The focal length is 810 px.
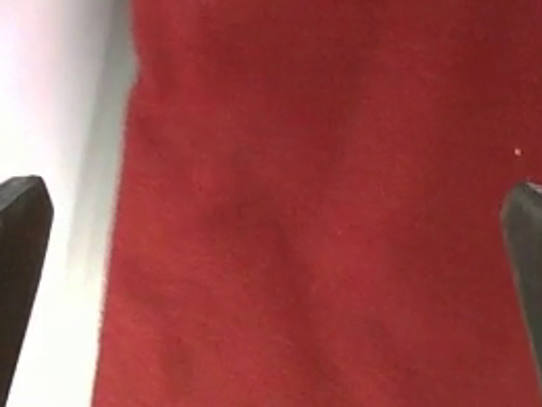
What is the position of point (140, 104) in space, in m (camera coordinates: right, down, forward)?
(-0.034, -0.026, 0.209)

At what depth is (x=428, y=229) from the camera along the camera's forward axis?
0.196 meters

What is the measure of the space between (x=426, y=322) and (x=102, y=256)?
8.5 centimetres

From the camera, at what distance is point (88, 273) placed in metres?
0.216

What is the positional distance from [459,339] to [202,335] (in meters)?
0.066

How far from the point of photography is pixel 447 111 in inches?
7.45

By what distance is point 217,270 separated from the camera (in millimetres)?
214

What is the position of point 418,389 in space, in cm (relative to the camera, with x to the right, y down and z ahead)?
(3.6, 4.5, 20.3)

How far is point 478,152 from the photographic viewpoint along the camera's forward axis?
189 millimetres

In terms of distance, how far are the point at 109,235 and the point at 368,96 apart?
7.8cm

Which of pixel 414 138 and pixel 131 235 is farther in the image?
pixel 131 235

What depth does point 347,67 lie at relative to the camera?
19.5 centimetres

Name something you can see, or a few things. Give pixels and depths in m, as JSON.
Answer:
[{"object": "folded maroon shirt", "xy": [449, 52], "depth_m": 0.186}]

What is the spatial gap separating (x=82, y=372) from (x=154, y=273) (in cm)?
4.0

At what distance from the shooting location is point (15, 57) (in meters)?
0.164

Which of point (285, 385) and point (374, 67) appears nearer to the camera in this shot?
point (374, 67)

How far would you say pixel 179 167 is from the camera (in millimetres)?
211
